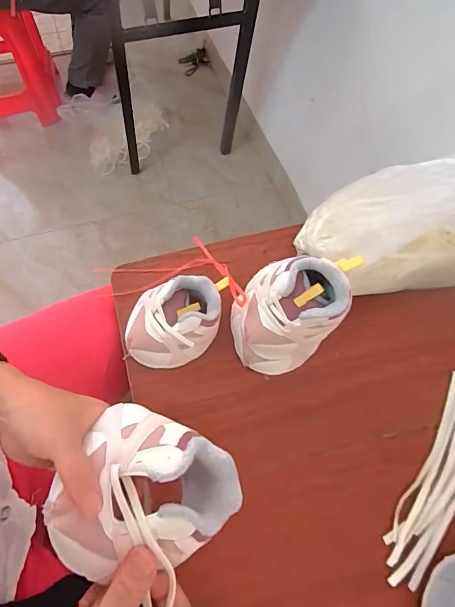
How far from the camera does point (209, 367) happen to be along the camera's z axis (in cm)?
51.1

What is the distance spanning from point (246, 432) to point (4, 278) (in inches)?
36.06

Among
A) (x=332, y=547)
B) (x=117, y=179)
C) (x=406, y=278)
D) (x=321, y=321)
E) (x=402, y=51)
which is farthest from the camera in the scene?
(x=117, y=179)

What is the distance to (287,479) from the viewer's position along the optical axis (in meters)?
0.490

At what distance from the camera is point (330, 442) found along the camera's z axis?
1.664 feet

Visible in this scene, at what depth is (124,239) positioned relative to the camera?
1.172 m

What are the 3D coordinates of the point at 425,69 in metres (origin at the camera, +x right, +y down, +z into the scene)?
(0.523, -0.649, 1.026)

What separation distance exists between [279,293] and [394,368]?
0.205 m

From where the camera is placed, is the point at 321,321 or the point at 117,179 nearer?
the point at 321,321

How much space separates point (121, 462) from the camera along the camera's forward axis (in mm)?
294

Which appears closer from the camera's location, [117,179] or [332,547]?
[332,547]

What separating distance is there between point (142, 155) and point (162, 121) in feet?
0.529

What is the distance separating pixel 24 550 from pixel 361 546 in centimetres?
33.5

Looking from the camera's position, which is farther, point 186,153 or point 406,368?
point 186,153

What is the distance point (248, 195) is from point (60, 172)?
669 mm

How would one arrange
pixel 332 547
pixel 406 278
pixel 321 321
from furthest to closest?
pixel 406 278
pixel 332 547
pixel 321 321

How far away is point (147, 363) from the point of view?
0.497 meters

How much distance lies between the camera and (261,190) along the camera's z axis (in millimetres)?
1280

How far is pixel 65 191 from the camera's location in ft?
3.835

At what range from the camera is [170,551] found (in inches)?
11.91

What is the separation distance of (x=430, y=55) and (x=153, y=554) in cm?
125.1

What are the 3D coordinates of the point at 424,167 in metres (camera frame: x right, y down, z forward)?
(0.201, -0.152, 0.422)

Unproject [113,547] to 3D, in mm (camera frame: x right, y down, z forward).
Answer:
(-84, 160, 289)
